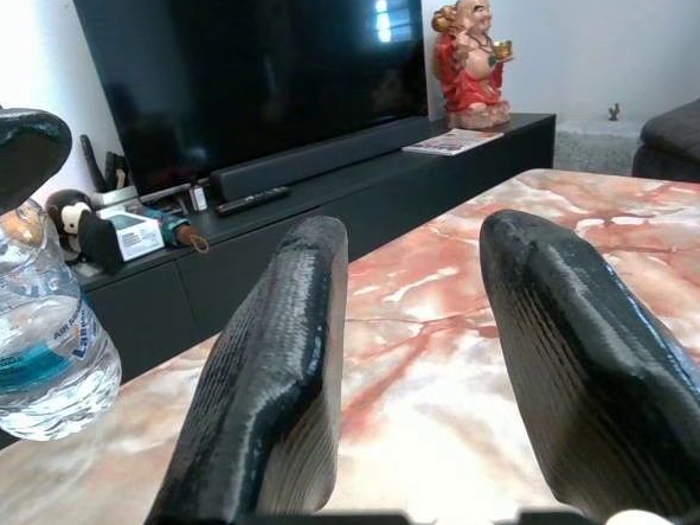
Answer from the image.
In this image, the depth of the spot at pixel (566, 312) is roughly 6 cm.
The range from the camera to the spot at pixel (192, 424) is 6 cm.
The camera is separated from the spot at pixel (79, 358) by 19 cm.
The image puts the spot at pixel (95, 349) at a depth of 20 cm.
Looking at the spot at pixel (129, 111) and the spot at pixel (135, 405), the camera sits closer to the spot at pixel (135, 405).
